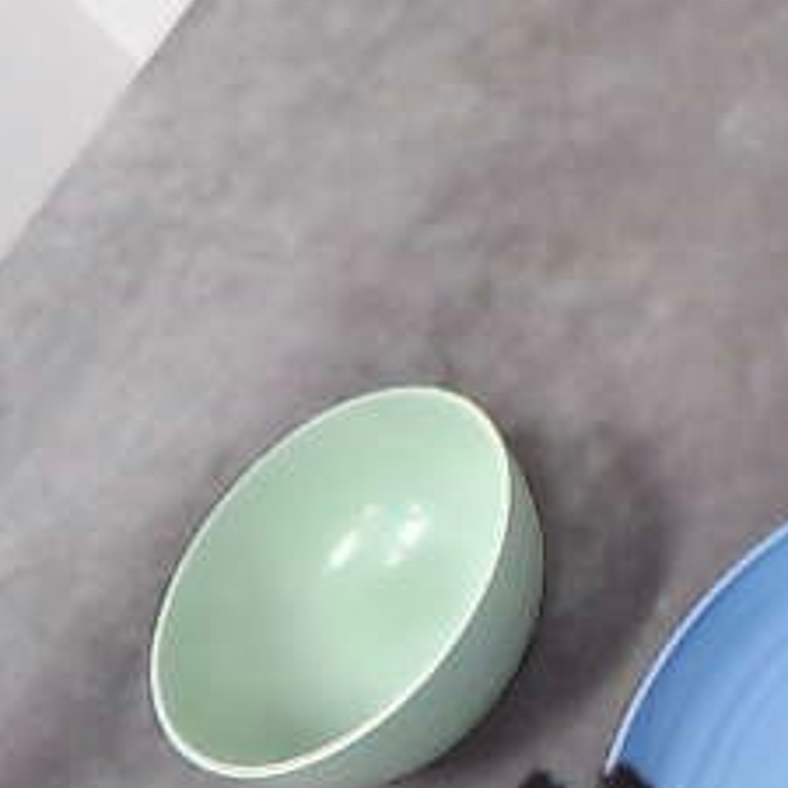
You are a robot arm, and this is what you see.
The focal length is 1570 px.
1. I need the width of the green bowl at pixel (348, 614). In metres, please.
0.131m
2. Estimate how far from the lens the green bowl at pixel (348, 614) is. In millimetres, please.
541mm
